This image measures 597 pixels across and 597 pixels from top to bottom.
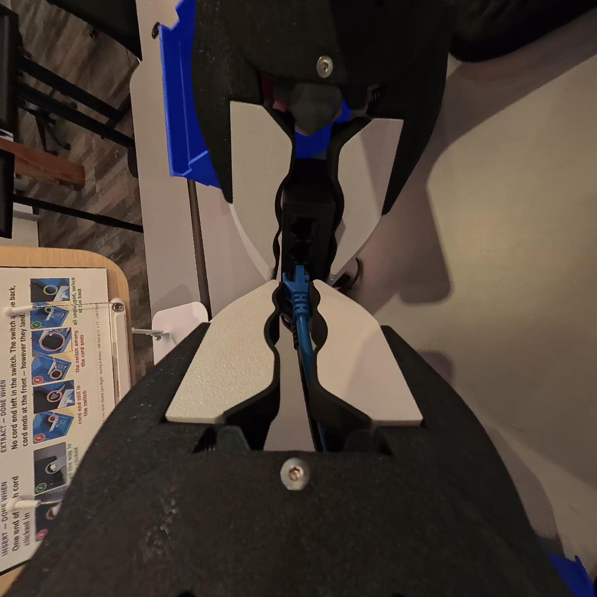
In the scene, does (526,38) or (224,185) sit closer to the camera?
(224,185)

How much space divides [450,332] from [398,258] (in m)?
0.09

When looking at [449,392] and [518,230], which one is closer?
[449,392]

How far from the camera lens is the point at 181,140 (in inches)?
13.04

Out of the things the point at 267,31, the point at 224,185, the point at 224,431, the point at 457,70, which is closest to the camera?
the point at 224,431

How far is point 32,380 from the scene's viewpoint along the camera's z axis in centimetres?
25.6

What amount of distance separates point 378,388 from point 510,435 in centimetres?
23.8

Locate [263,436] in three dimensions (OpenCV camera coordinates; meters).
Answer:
(-0.049, 0.193, 0.351)

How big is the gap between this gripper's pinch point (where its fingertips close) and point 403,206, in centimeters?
19.1

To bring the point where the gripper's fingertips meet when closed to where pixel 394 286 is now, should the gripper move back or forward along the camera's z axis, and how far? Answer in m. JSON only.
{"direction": "forward", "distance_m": 0.127}

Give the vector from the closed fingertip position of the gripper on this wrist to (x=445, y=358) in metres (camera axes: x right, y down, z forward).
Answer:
(0.144, 0.067, 0.100)

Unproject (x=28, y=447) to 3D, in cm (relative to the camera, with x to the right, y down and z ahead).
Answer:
(-26.4, 14.6, 24.5)

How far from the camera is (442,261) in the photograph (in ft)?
0.81

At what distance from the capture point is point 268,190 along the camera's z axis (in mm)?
118

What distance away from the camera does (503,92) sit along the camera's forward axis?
0.23 metres

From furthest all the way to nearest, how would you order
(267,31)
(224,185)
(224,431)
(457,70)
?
(457,70), (224,185), (267,31), (224,431)

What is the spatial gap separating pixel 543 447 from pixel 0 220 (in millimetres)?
1182

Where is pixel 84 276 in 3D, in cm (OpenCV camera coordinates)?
(-25.3, -2.6, 29.6)

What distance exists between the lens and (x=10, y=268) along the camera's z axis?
26.4 cm

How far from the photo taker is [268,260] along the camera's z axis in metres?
0.14

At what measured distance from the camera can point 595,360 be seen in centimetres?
19.3

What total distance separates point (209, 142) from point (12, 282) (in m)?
0.31

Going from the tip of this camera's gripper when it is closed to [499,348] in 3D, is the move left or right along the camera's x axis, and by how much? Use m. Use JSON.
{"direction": "right", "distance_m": 0.180}

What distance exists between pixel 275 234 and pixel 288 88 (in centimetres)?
5.9

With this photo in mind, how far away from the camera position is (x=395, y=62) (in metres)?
0.09

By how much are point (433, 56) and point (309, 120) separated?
2.16 inches
